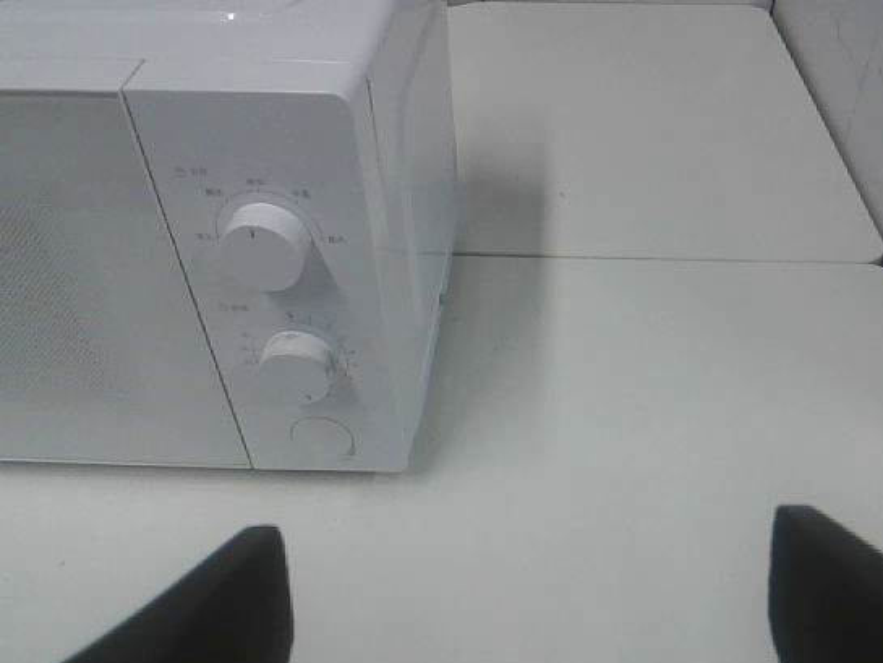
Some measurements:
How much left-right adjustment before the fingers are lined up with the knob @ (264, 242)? I need to move sideways to line up with the knob @ (264, 242), and the move is 102 millimeters to the left.
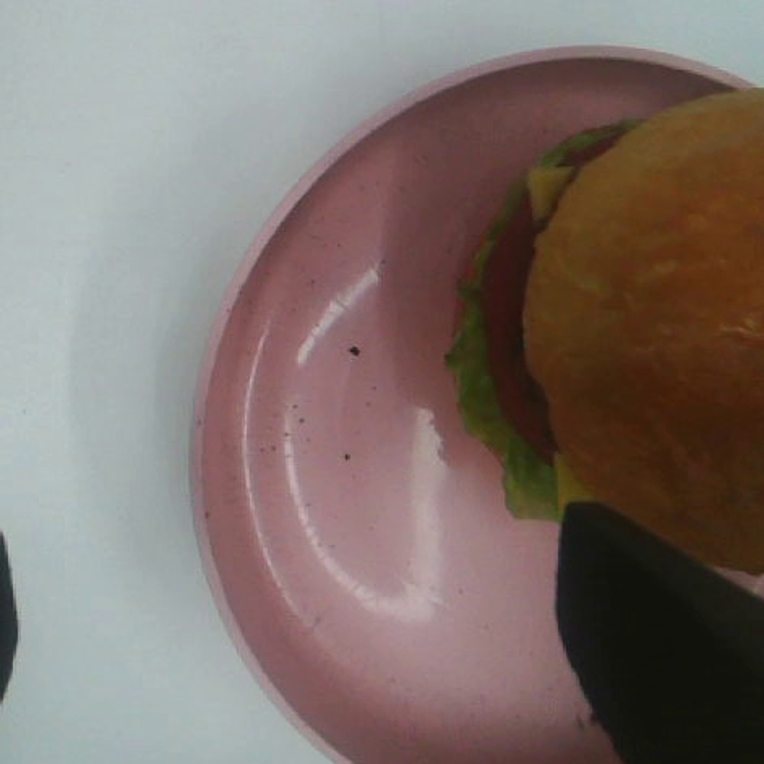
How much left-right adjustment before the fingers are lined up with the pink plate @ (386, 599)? I need to move sideways to line up with the pink plate, and the move is 34 millimeters to the right.
